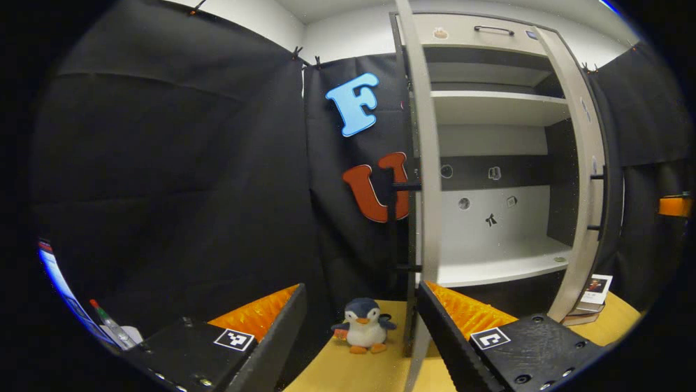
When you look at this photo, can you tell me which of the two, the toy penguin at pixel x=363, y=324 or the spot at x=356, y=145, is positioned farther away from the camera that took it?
The spot at x=356, y=145
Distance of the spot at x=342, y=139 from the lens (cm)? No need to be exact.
105 cm
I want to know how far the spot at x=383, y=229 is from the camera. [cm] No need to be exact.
105 cm
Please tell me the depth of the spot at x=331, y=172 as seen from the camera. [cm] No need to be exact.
107 cm
